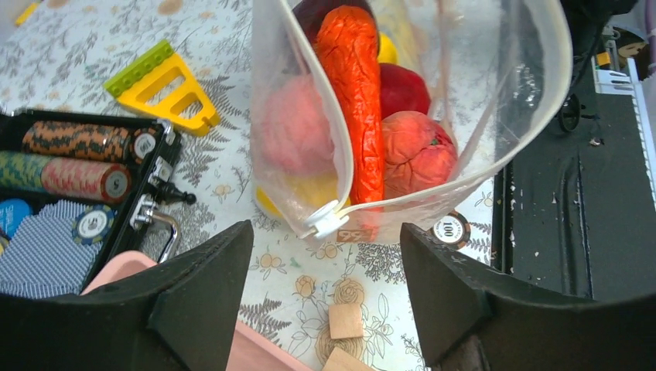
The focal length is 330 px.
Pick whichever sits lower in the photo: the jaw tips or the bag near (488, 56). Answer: In the photo, the jaw tips appear lower than the bag near (488, 56).
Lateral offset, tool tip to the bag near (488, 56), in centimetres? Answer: For the bag near (488, 56): 19.1 centimetres to the right.
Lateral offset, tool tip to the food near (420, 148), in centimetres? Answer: For the food near (420, 148): 5.4 centimetres to the right.
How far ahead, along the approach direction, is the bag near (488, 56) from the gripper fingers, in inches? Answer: 11.6 inches ahead.
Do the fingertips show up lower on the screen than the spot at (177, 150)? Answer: Yes.
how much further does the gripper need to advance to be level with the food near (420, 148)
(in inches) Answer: Something like 2.3 inches.
